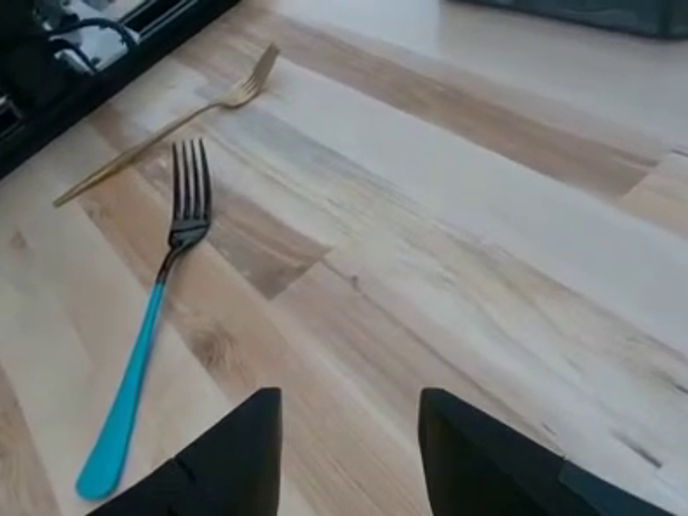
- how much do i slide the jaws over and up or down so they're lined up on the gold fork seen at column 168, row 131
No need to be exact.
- left 10 cm, up 4 cm
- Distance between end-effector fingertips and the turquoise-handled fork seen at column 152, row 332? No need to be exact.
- 20 cm
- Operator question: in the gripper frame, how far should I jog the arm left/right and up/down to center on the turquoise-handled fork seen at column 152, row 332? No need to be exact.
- left 9 cm, down 5 cm
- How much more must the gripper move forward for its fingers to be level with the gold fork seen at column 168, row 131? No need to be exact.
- 32 cm
